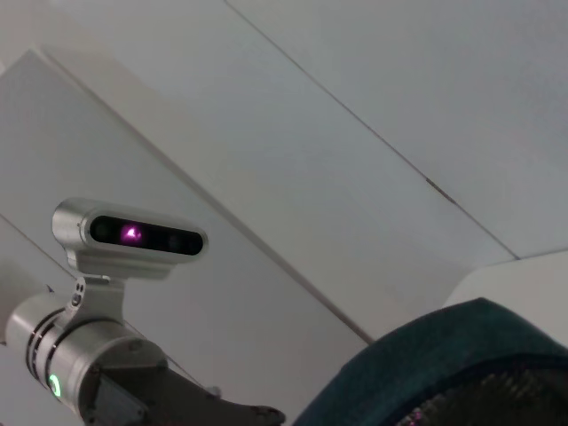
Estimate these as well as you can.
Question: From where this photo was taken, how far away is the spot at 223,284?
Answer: 1334 mm.

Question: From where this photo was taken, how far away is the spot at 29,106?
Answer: 1245 mm.

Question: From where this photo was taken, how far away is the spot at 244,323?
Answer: 1345 mm.

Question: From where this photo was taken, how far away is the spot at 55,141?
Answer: 1259 mm.

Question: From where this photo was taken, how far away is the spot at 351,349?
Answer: 1377 mm.

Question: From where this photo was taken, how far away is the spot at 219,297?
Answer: 1335 mm.

